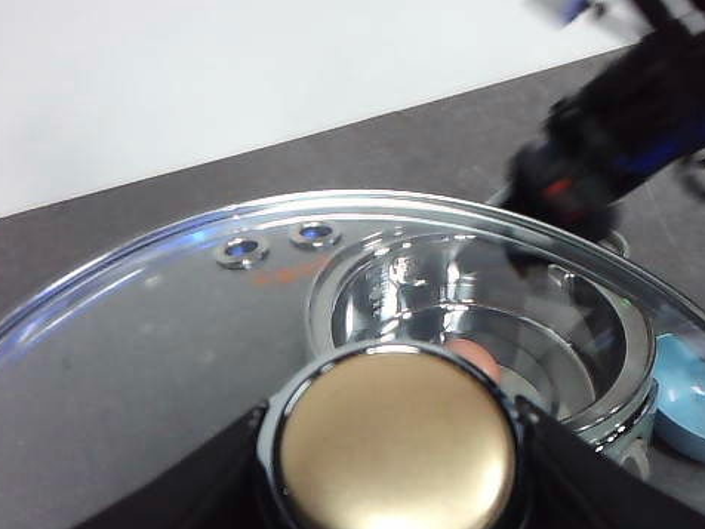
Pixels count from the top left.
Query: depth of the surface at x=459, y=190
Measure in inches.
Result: 32.0in.
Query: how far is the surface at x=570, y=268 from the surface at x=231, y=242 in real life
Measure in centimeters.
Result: 11.1cm.
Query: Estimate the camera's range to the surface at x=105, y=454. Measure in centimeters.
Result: 18.7cm.
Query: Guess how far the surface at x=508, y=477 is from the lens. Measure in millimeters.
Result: 96mm.
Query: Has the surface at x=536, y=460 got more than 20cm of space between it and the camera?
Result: No.
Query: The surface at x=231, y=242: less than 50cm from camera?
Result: Yes.
